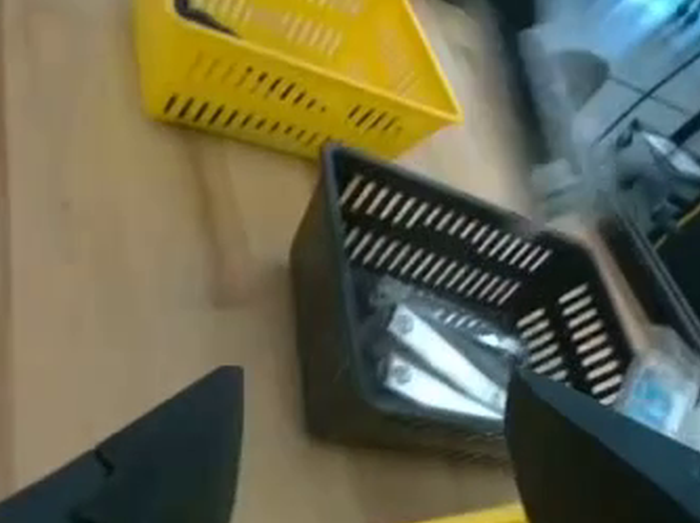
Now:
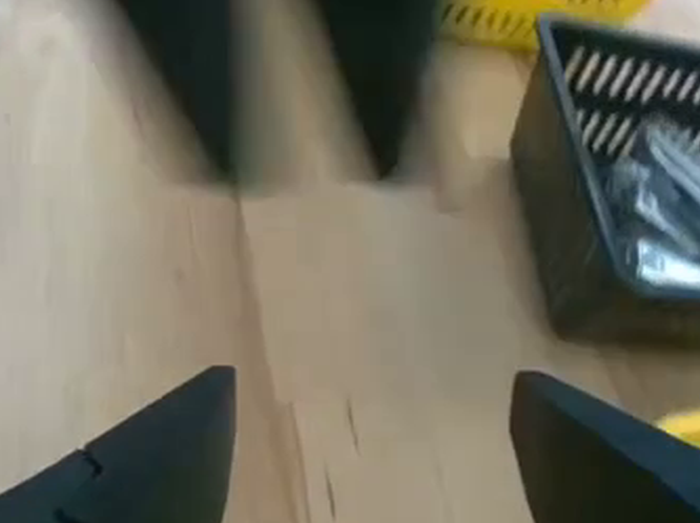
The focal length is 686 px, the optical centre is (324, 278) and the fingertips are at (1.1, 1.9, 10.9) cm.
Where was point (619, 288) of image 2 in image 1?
[363, 401]
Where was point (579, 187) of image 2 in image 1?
[339, 306]
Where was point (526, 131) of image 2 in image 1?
[304, 241]
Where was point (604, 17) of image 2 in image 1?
[383, 150]
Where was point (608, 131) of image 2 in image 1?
[376, 250]
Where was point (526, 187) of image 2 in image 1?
[299, 293]
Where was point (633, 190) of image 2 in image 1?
[392, 307]
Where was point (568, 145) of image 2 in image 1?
[335, 264]
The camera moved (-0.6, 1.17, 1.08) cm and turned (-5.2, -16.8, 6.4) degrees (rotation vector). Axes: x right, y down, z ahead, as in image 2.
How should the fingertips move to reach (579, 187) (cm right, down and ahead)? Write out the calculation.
In image 1: (339, 306)
Lens distortion: small
Corrected for the turn = (339, 306) rotated by (5.2, 16.8, -6.4) degrees = (547, 230)
Shift in y = 230 − 187 = 43 px
Pixels from centre = 230 − 278 = -48 px
Depth = (focal length × move down − pixels from centre × move ahead) / shift = (686 × 1.17 − (-48) × 1.08) / 43 = (802.62 − (-51.84)) / 43 = 854.46 / 43 = 19.9 cm
Right of the camera = (x − centre x) × depth / focal length = (579 − 324) × 19.9 / 686 = 7.4 cm
Down from the camera = (y − centre y) × depth / focal length = (187 − 278) × 19.9 / 686 = -2.6 cm
Offset = (right, down, depth) − fingertips = (7.4, -2.6, 19.9) − (1.1, 1.9, 10.9) = (6.3, -4.5, 9.0) cm
Between the fingers? no
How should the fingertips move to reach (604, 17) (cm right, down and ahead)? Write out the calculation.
In image 1: (383, 150)
Lens distortion: small, but the parallax is too slight for a reliable depth
Estimated depth ≈ 30.0 cm
Right of the camera = (x − centre x) × depth / focal length = (604 − 324) × 30.0 / 686 = 12.2 cm
Down from the camera = (y − centre y) × depth / focal length = (17 − 278) × 30.0 / 686 = -11.4 cm
Offset = (right, down, depth) − fingertips = (12.2, -11.4, 30.0) − (1.1, 1.9, 10.9) = (11.1, -13.3, 19.1) cm
Between the fingers? no
